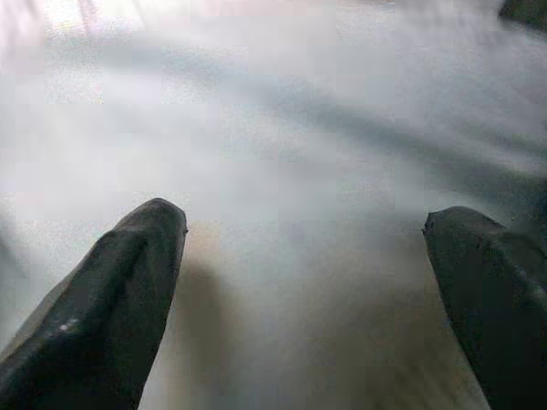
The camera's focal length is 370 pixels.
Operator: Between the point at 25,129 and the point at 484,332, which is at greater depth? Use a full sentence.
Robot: In this photo, of the point at 25,129 and the point at 484,332, the more distant one is the point at 25,129.
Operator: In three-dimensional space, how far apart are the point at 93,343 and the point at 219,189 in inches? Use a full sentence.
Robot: The point at 93,343 and the point at 219,189 are 3.2 in apart.
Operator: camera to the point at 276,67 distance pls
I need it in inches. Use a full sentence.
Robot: From the viewpoint of this photo, the point at 276,67 is 7.5 in away.
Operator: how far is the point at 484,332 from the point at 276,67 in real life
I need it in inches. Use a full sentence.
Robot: The actual distance between the point at 276,67 and the point at 484,332 is close to 6.2 in.
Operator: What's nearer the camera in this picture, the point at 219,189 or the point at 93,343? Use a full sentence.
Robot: For the point at 219,189 versus the point at 93,343, closer to the camera is the point at 93,343.
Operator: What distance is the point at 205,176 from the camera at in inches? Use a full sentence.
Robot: The camera sees the point at 205,176 at a depth of 5.4 in.
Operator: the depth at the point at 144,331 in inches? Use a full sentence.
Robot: The depth of the point at 144,331 is 2.9 in.
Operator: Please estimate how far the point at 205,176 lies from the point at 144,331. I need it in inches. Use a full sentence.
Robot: The vector from the point at 205,176 to the point at 144,331 has a length of 2.9 in.
